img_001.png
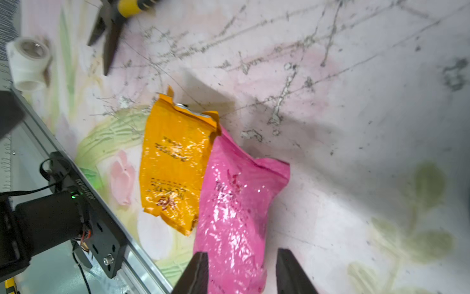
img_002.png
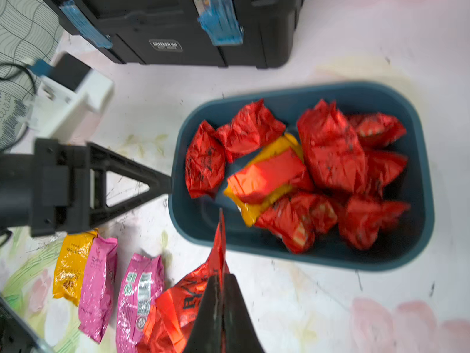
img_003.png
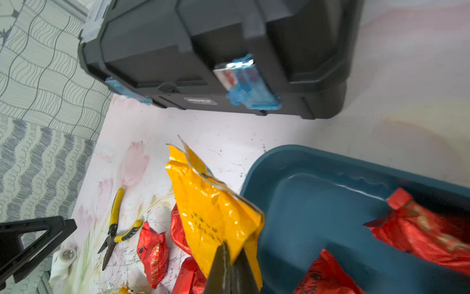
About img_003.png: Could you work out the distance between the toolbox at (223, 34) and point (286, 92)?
7.0 centimetres

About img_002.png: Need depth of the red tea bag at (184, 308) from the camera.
11.5 centimetres

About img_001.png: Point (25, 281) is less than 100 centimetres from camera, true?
yes

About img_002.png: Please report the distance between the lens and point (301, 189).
22.4 centimetres

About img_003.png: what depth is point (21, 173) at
50.3 centimetres

